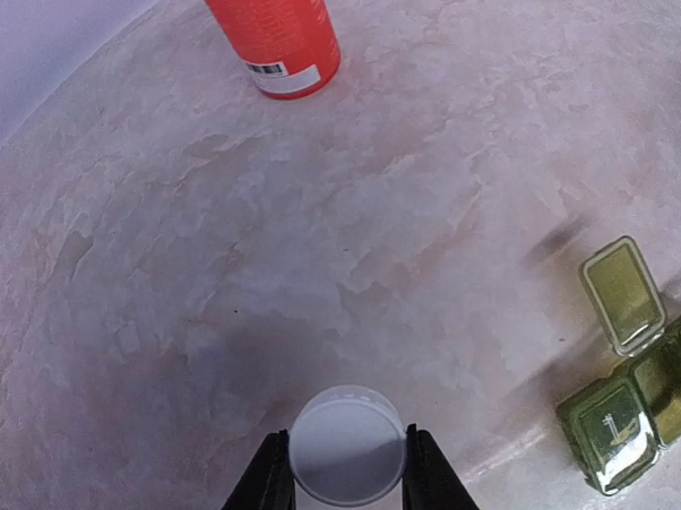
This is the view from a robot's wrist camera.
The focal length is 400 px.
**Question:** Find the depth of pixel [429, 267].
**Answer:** 0.167 metres

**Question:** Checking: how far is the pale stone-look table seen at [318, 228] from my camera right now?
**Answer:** 0.183 metres

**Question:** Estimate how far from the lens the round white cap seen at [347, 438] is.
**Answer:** 0.086 metres

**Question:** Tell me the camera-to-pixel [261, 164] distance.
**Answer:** 0.201 metres

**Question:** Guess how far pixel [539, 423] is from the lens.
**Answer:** 0.138 metres

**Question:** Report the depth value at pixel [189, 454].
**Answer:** 0.164 metres

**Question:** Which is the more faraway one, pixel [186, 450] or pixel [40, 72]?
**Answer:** Pixel [40, 72]

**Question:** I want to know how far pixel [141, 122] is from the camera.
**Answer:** 0.235 metres

